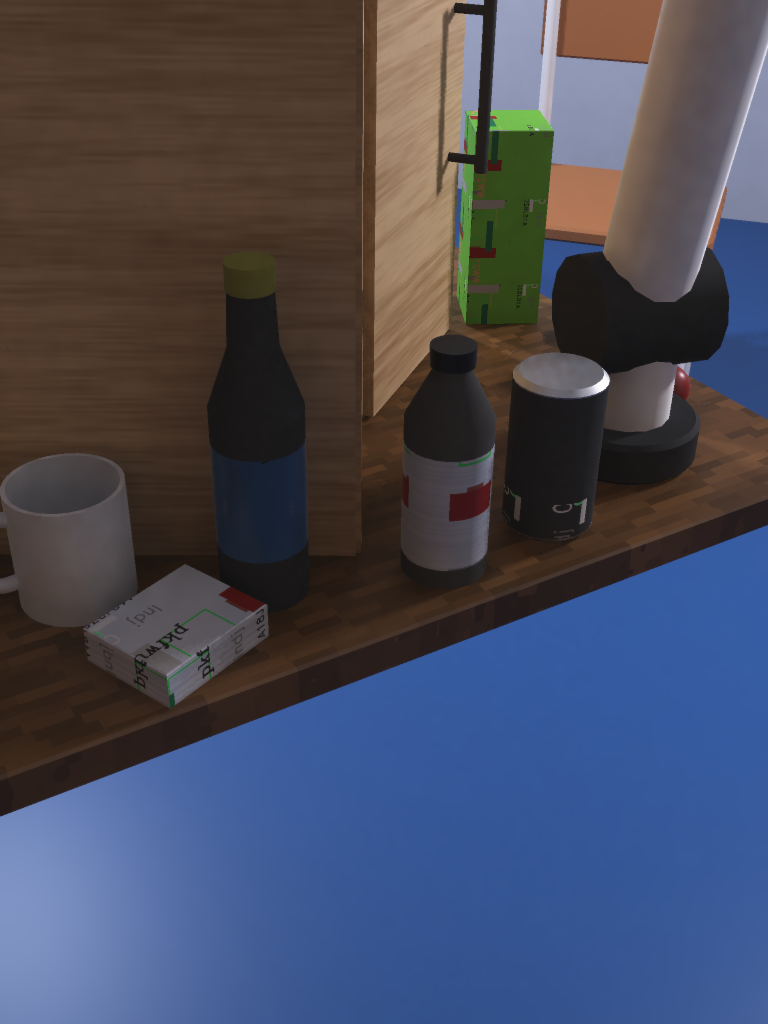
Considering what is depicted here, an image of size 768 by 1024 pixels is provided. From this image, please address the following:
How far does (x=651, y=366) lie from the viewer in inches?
35.54

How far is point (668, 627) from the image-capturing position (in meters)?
2.024

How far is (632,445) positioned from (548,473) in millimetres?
116

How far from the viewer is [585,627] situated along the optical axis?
2.021m

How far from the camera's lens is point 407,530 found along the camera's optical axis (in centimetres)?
80.7

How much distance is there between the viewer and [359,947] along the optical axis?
1.479 metres

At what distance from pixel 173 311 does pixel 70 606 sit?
0.650ft

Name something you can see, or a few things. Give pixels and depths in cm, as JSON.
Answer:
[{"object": "bottle", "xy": [258, 445], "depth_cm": 72.1}]

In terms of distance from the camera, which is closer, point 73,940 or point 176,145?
point 176,145

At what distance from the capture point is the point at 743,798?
5.568 feet

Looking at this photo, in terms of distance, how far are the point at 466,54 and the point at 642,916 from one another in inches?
117.11

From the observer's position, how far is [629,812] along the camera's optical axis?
1.672 m

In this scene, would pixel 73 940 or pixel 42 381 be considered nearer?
pixel 42 381

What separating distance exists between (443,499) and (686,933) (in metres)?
0.964

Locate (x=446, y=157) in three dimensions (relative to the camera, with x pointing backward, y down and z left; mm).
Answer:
(-1052, -310, -55)

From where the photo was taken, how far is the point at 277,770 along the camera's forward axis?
1.731m

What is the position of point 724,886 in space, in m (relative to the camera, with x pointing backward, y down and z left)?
(-1.566, 0.488, -0.444)

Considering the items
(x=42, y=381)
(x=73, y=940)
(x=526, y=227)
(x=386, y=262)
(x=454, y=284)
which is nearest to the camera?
(x=42, y=381)
